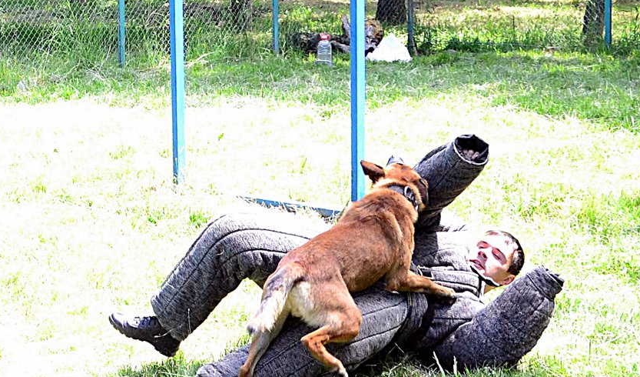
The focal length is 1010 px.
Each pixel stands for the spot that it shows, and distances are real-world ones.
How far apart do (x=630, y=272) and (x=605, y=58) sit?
6.92 m

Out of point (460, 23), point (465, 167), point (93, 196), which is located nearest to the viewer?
point (465, 167)

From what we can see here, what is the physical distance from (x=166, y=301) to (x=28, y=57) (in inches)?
333

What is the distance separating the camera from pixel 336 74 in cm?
1119

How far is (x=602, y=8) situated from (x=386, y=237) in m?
10.4

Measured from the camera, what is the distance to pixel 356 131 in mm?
5487

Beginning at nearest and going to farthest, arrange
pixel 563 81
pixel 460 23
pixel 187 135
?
pixel 187 135, pixel 563 81, pixel 460 23

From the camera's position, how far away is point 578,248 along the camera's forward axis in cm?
548

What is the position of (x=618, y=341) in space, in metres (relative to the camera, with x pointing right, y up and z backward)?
(1.25, -0.64, -4.23)

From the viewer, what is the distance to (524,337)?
146 inches

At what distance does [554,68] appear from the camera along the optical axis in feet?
36.2

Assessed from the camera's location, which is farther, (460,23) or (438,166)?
(460,23)

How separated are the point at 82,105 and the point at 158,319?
6.19m

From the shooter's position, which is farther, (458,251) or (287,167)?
(287,167)

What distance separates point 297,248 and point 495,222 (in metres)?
2.78

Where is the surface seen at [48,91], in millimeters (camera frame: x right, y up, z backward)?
(-2766, 980, -10233)

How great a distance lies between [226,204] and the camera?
640 centimetres

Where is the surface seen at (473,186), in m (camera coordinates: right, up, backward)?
(1.01, 0.01, -6.62)

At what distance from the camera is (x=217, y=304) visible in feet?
12.1

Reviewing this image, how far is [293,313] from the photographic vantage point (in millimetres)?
3308

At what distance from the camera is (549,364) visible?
3971mm

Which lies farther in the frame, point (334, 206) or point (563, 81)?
point (563, 81)

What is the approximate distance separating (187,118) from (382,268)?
5794 millimetres
